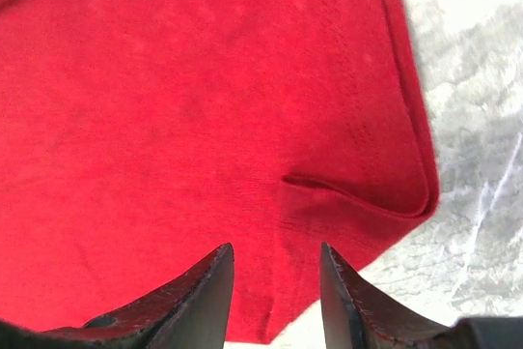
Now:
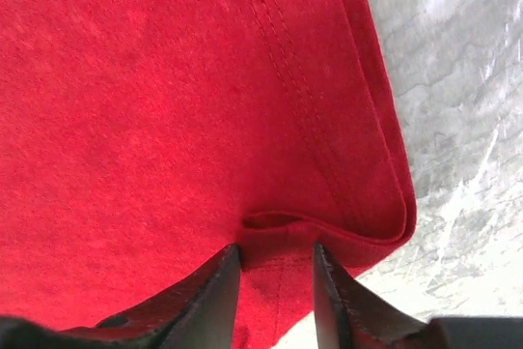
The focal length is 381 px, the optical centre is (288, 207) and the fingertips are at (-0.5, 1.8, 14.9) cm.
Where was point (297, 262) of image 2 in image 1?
[322, 229]
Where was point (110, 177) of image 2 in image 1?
[198, 128]
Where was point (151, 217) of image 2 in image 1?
[219, 167]
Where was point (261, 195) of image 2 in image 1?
[304, 161]
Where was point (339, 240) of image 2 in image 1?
[361, 209]
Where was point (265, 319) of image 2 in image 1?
[290, 284]
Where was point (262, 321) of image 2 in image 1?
[287, 285]
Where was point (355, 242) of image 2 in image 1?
[377, 213]
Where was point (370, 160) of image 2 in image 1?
[397, 140]
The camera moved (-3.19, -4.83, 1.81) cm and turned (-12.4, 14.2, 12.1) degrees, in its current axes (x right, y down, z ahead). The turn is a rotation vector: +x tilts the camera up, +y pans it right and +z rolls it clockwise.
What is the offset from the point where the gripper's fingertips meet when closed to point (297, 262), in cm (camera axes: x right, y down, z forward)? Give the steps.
Match in image 1: (322, 229)
Lens distortion: small
With the camera's turn undone = (322, 229) rotated by (12.4, -14.2, -12.1) degrees = (222, 148)
Shift in y = 148 - 262 = -114 px
Pixels from centre = 148 - 207 = -59 px
Depth = (focal length × move down - pixels from centre × move ahead) / shift = (381 × (-4.83) - (-59) × 1.81) / (-114) = (-1840.23 - (-106.79)) / (-114) = -1733.44 / (-114) = 15.2 cm
Right of the camera = (x - centre x) × depth / focal length = (297 - 288) × 15.2 / 381 = 0.4 cm
Down from the camera = (y - centre y) × depth / focal length = (262 - 207) × 15.2 / 381 = 2.2 cm
From the fingertips = (right, down, depth) - fingertips = (0.4, 2.2, 15.2) - (-0.5, 1.8, 14.9) = (0.9, 0.4, 0.3) cm
Between the fingers? yes
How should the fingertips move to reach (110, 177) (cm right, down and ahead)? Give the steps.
Match in image 1: (198, 128)
Lens distortion: small
With the camera's turn undone = (198, 128) rotated by (12.4, -14.2, -12.1) degrees = (51, 59)
Shift in y = 59 - 177 = -118 px
Pixels from centre = 59 - 207 = -148 px
Depth = (focal length × move down - pixels from centre × move ahead) / shift = (381 × (-4.83) - (-148) × 1.81) / (-118) = (-1840.23 - (-267.88)) / (-118) = -1572.35 / (-118) = 13.3 cm
Right of the camera = (x - centre x) × depth / focal length = (110 - 288) × 13.3 / 381 = -6.2 cm
Down from the camera = (y - centre y) × depth / focal length = (177 - 207) × 13.3 / 381 = -1.0 cm
From the fingertips = (right, down, depth) - fingertips = (-6.2, -1.0, 13.3) - (-0.5, 1.8, 14.9) = (-5.7, -2.8, -1.6) cm
Between the fingers? no
